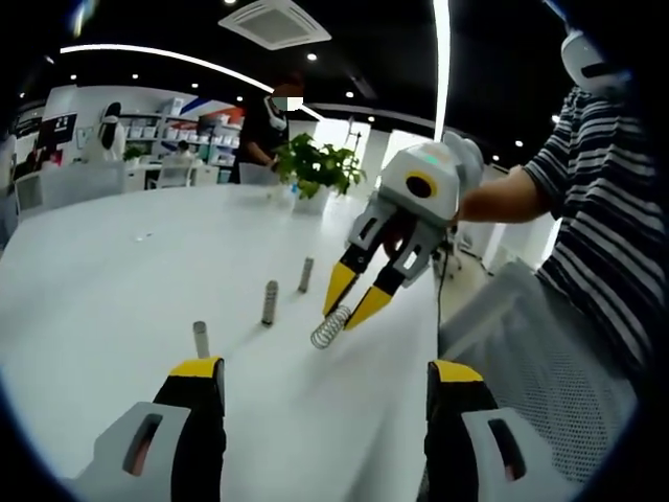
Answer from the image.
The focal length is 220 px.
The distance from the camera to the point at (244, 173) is 1.36 m.
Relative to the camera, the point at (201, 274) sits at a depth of 0.31 m.
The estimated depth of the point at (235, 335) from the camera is 0.22 m.
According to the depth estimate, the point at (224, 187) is 1.09 m from the camera.
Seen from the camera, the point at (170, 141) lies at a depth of 3.20 m.
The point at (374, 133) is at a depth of 4.62 m.
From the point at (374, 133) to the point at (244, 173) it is 4.39 m.
